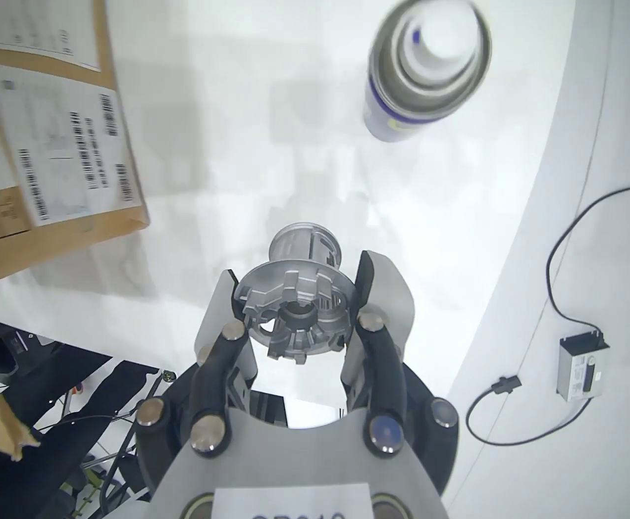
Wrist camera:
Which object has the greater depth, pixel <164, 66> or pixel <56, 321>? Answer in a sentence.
Pixel <56, 321> is the more distant one.
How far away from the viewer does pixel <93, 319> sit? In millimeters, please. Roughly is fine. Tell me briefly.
Approximately 319 mm.
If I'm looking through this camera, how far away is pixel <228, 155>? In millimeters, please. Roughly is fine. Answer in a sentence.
That's 202 mm.
